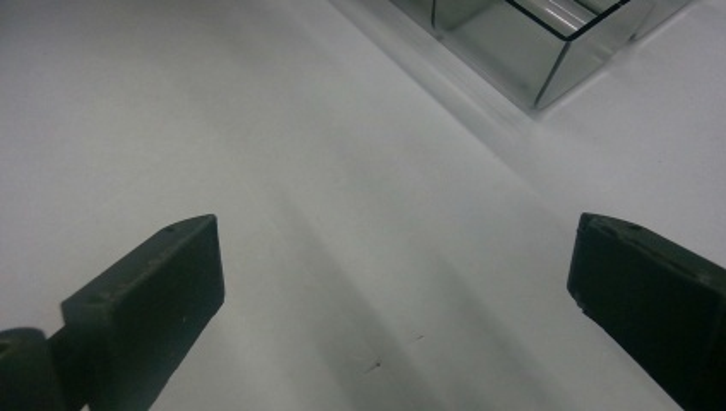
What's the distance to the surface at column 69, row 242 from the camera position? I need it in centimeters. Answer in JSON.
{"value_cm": 15.8}

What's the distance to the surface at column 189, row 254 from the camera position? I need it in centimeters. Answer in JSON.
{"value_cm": 7.5}

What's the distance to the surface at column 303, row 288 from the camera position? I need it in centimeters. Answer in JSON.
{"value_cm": 14.2}

